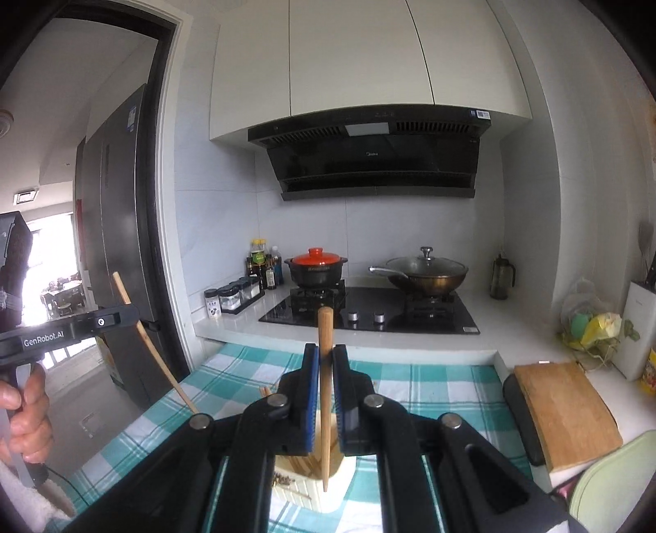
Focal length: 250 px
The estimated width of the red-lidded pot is 20 centimeters.
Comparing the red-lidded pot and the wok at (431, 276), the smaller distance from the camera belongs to the wok.
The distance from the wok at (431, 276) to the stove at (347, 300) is 39 centimeters.
